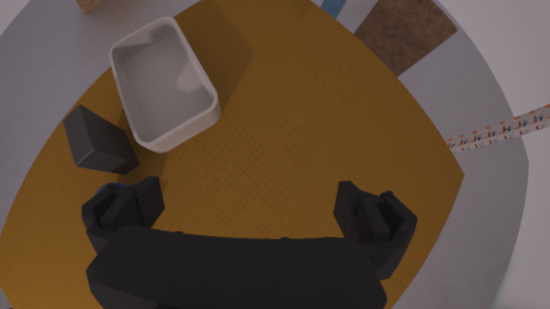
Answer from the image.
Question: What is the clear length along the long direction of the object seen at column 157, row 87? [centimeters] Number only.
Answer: 18.0

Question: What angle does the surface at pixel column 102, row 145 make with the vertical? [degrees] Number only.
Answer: 0

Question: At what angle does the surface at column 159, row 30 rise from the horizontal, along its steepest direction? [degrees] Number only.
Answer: 90

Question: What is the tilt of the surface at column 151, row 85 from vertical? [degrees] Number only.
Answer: 90

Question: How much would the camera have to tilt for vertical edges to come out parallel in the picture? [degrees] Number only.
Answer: 76

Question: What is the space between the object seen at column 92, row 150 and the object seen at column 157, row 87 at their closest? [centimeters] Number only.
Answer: 2.5

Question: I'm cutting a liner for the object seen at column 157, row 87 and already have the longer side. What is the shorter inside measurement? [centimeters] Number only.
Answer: 10.6

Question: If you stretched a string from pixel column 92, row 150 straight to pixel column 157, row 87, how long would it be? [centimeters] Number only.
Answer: 15.8

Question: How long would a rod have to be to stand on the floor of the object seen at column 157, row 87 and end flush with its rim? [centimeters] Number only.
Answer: 4.5

